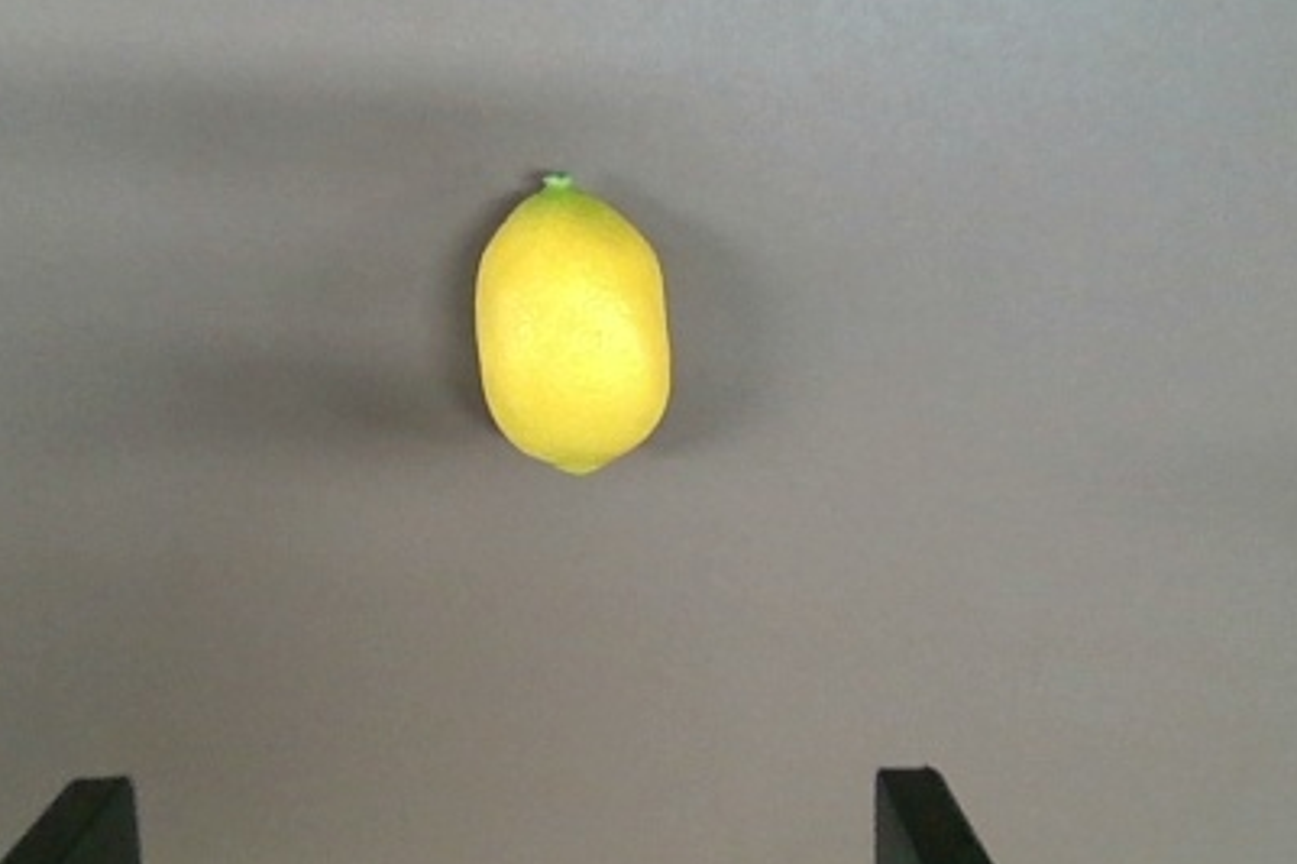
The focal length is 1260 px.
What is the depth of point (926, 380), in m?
0.421
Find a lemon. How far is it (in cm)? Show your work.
Position in the image: (574, 341)
Edges: (572, 182), (572, 470)
Size in pixels = 470 - 182 = 288 px
Real size ~ 8.8 cm
Distance from the camera = focal length * real size / size in pixels = 1260 * 8.8 / 288 = 38.5 cm
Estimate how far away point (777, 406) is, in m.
0.425
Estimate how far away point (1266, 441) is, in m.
0.423
